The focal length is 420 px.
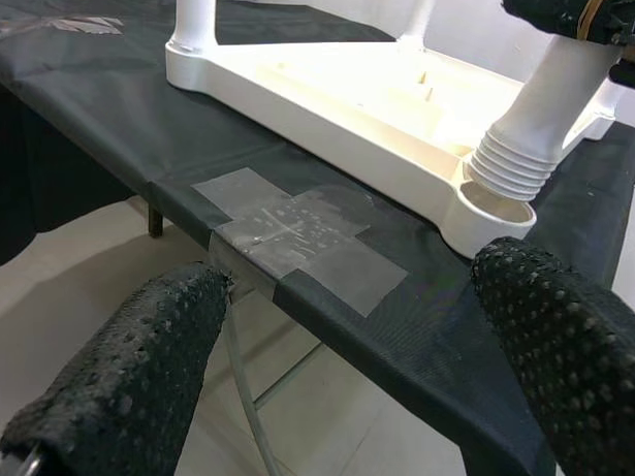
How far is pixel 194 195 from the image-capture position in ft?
0.922

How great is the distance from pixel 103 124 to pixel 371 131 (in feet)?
0.724

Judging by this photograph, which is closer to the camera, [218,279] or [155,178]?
[218,279]

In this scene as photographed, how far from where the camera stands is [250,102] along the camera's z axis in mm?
394

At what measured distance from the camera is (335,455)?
85.8 centimetres

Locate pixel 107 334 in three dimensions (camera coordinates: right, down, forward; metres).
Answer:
(-0.033, 0.015, 0.067)

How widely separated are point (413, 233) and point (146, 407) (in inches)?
10.28

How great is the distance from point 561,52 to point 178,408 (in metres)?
0.264

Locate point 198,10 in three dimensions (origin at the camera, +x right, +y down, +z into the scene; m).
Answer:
(-0.111, -0.213, 0.394)

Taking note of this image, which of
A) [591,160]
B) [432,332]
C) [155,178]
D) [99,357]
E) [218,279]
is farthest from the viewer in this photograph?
[591,160]

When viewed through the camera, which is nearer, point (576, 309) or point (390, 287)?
point (576, 309)

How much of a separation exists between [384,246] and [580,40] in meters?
0.161

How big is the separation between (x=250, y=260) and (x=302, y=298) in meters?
0.039

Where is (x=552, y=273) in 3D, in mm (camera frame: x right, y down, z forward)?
(43, 6, 76)

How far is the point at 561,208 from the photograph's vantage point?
0.395 m

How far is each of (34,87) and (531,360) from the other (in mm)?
446

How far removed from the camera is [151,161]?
0.308 m

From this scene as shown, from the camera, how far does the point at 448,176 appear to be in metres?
0.323

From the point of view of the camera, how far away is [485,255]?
0.097m

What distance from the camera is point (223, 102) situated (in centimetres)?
41.5

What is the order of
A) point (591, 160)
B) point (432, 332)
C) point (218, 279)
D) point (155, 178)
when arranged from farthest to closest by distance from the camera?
1. point (591, 160)
2. point (155, 178)
3. point (432, 332)
4. point (218, 279)

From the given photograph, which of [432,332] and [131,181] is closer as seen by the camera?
[432,332]

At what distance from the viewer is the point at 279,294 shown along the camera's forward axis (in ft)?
0.774
